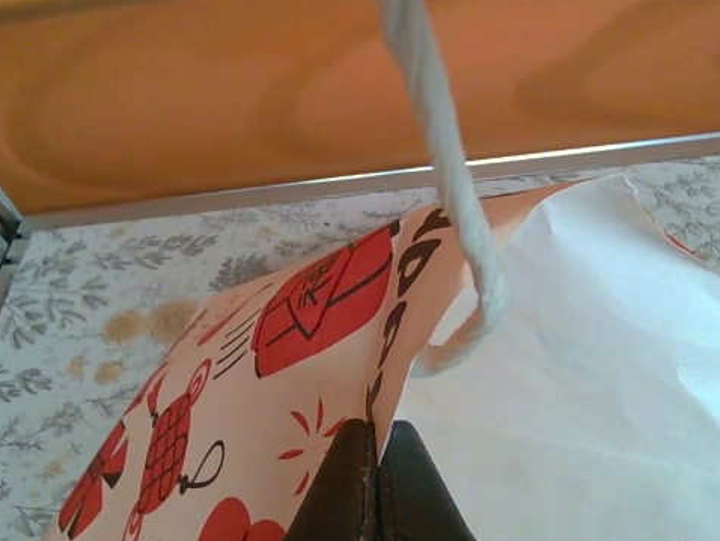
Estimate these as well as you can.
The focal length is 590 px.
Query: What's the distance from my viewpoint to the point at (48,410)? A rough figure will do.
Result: ~41 centimetres
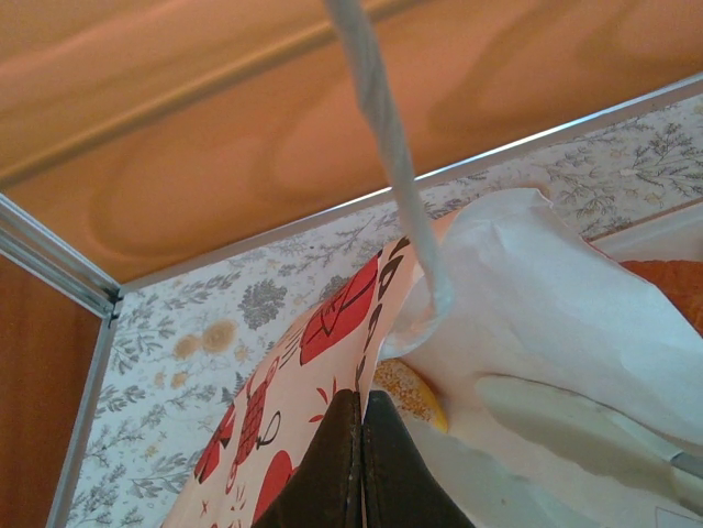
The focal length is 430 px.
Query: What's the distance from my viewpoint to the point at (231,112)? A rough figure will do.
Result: ~44 centimetres
